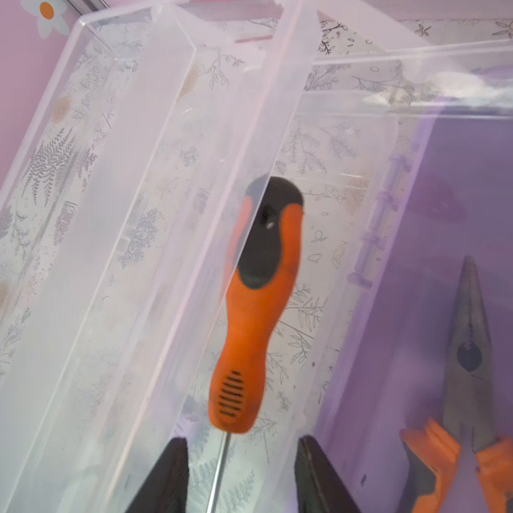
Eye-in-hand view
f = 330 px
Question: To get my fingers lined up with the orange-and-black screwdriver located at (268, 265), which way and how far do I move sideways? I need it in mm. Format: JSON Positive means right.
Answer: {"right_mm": 11}

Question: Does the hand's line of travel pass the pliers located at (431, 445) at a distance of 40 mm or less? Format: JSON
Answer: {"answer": false}

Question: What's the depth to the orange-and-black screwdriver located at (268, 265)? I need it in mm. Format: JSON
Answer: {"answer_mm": 120}

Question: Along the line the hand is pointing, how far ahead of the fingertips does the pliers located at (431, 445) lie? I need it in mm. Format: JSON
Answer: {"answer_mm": 28}

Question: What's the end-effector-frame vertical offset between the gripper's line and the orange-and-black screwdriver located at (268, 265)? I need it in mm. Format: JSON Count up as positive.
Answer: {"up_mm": 35}

